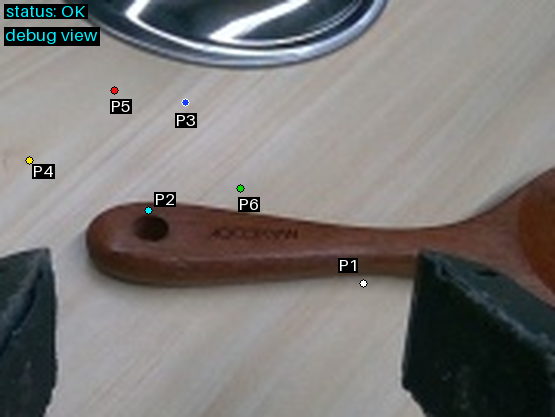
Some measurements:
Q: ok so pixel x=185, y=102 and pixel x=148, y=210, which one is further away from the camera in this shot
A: pixel x=185, y=102
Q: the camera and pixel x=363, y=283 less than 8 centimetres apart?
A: nope
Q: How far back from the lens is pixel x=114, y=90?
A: roughly 22.8 centimetres
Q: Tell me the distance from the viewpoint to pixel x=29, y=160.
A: roughly 20.3 centimetres
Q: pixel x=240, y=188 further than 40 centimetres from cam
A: nope
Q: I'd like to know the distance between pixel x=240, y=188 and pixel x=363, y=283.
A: roughly 4.8 centimetres
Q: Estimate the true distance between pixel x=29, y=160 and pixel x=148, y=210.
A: roughly 4.7 centimetres
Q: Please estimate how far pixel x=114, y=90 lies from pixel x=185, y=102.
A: roughly 2.5 centimetres
